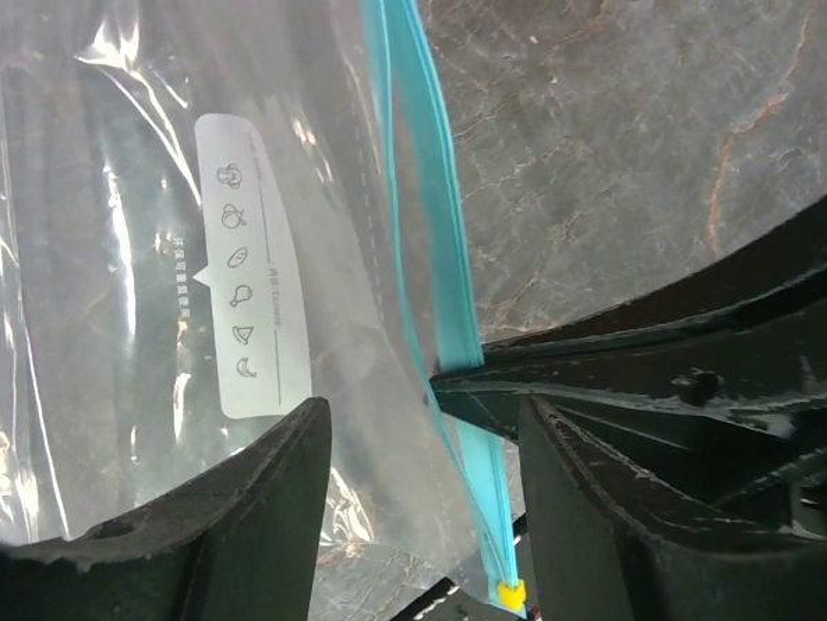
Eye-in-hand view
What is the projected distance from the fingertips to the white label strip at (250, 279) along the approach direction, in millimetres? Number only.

116

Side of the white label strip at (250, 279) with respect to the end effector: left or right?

left

